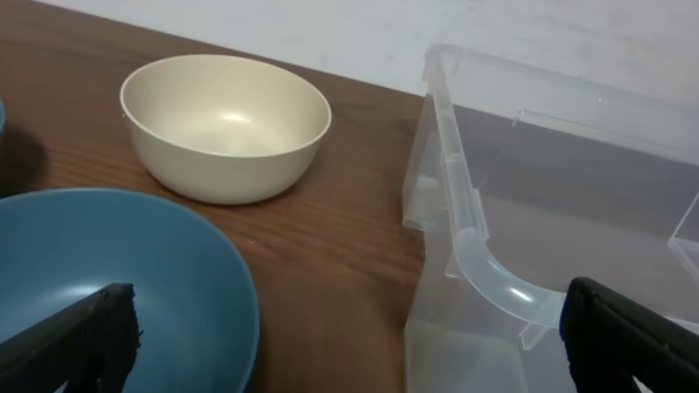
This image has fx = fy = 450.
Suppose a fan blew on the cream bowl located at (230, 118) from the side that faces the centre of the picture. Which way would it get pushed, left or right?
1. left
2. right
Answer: 1. left
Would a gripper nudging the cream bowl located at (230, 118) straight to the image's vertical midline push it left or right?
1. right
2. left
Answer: 1. right
